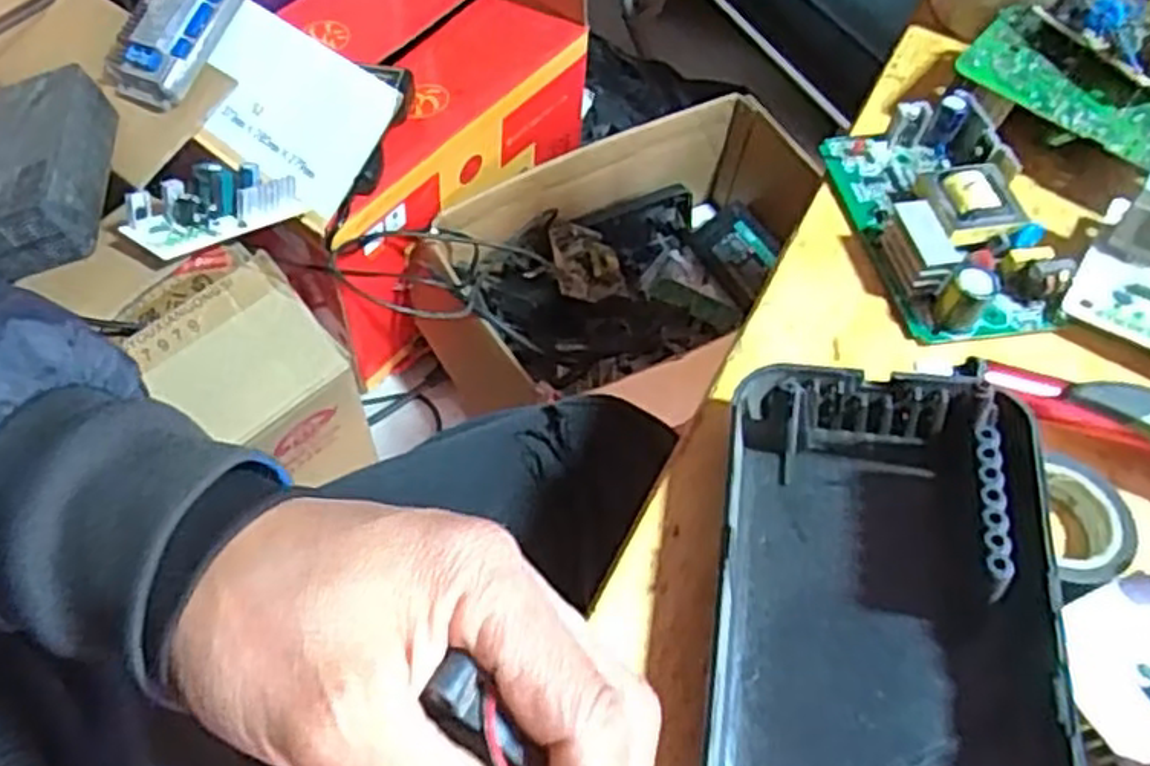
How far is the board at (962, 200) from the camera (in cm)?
41.9
